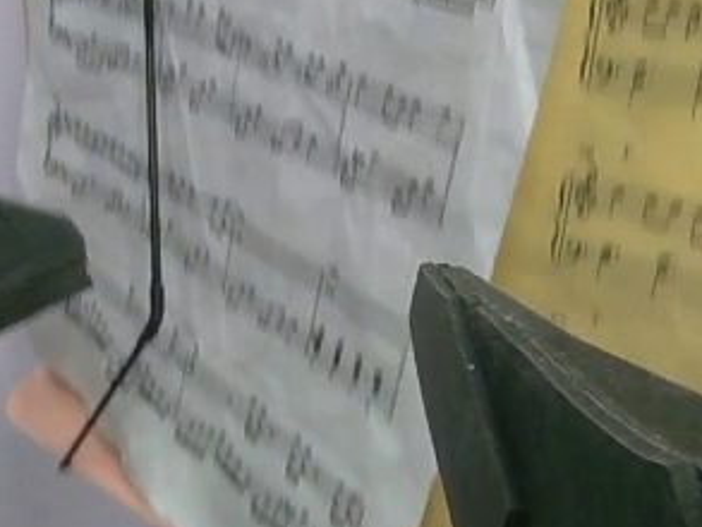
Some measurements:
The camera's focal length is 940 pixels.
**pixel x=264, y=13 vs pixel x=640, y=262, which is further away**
Pixel x=264, y=13 sits farther back.

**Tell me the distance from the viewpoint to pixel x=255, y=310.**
Estimated at 28.2 centimeters.

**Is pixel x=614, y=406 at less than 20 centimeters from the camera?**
Yes

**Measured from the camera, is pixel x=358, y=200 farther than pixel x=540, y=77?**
Yes

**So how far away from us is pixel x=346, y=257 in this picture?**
The depth is 25.7 centimeters.

